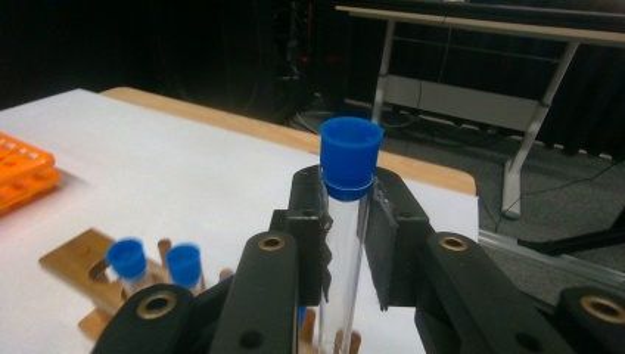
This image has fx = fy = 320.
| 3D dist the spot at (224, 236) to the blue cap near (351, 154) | 0.296 m |
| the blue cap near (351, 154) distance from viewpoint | 0.073 m |
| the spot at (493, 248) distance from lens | 1.188 m |
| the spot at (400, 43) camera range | 1.799 m |
